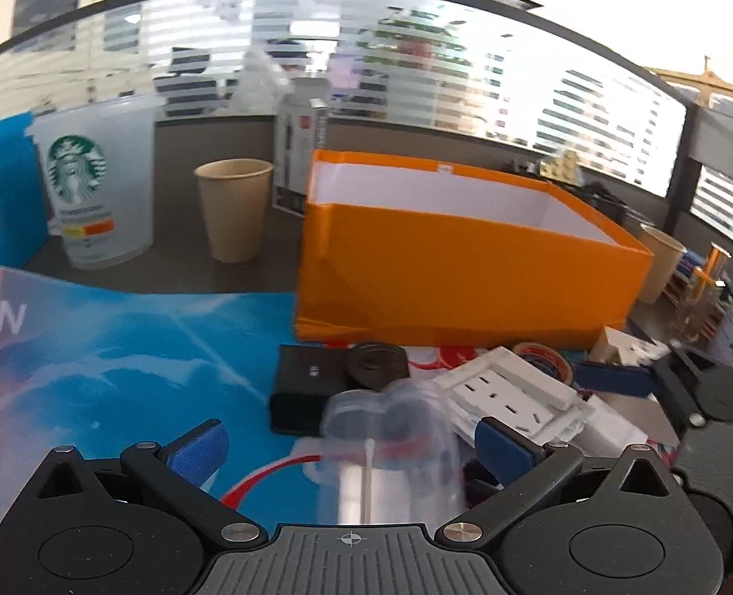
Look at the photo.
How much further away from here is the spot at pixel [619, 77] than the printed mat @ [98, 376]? ~23.4 centimeters
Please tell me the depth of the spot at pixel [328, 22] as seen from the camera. ~40.6 centimeters
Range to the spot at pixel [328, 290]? ~24.5 centimeters
